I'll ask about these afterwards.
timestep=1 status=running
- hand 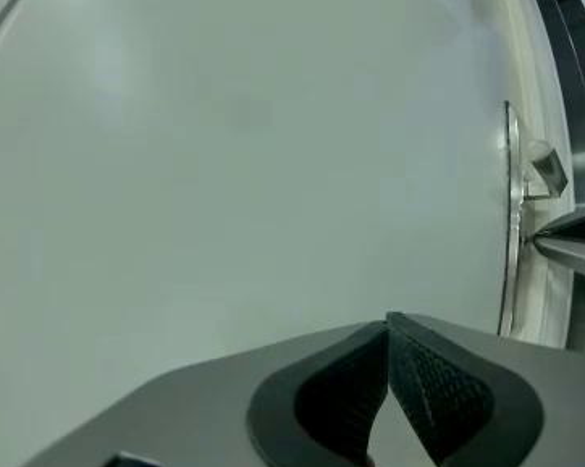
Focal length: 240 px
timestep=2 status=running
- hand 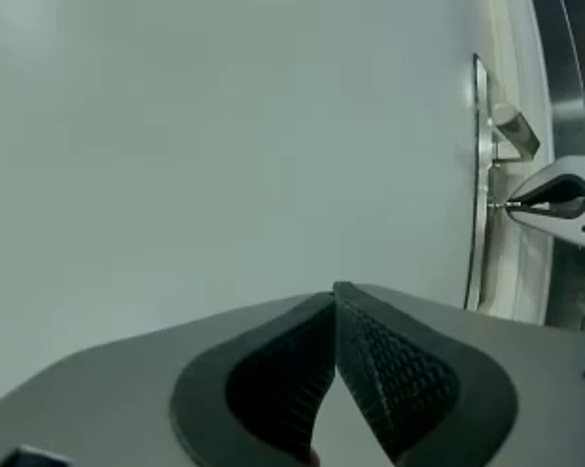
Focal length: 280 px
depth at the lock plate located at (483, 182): 29 centimetres
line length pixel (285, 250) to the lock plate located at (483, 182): 27 centimetres
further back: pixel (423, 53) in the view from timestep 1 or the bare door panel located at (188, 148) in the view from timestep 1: Pixel (423, 53) in the view from timestep 1
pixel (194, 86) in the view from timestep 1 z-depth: 10 centimetres
